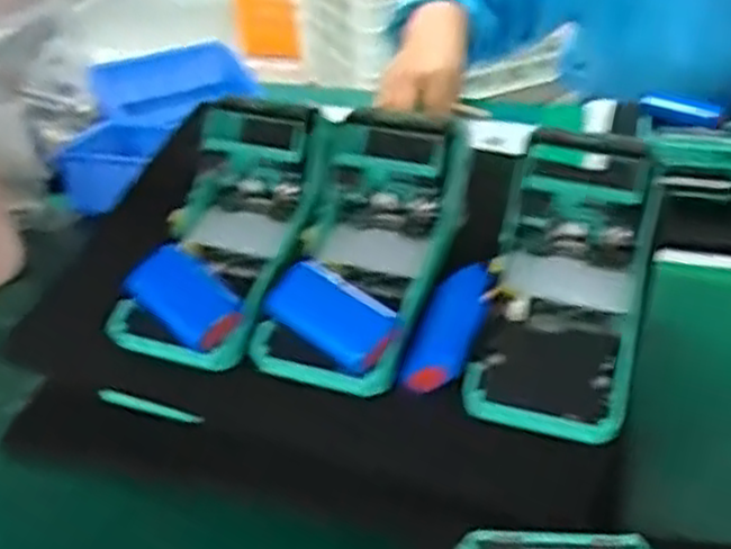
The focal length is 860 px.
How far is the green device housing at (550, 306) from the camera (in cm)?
45.4
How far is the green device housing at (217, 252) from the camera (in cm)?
50.4
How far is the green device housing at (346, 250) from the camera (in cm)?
48.4
